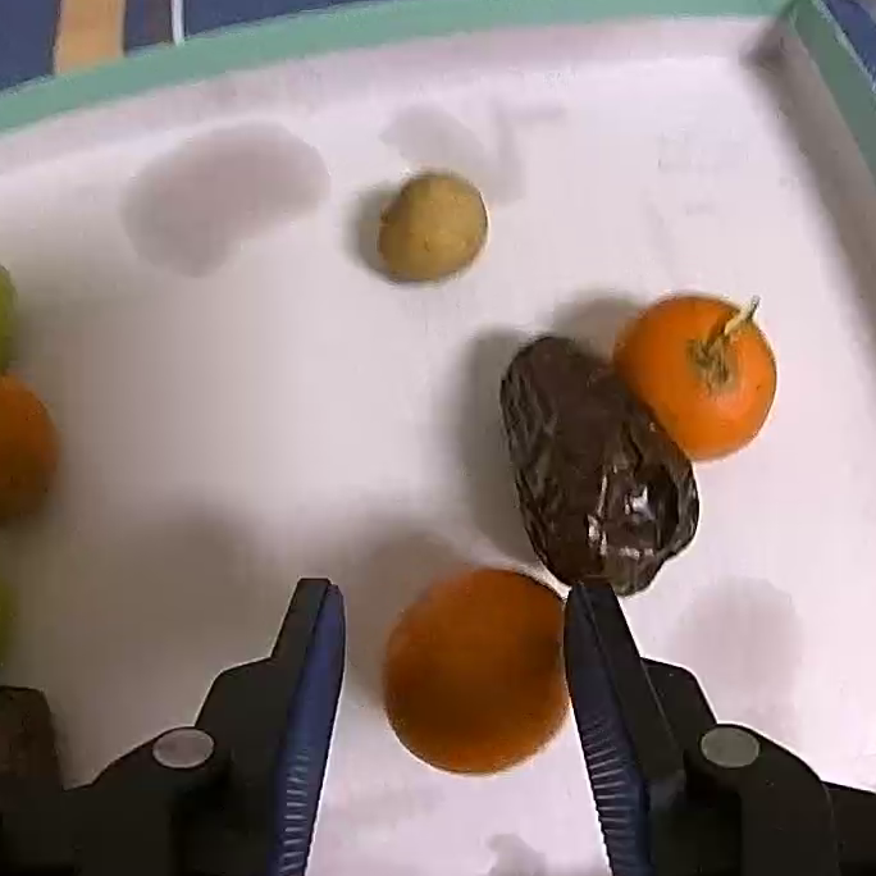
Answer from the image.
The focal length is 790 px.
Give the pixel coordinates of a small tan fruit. (429, 222)
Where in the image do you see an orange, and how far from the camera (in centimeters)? (477, 669), 11.5 cm
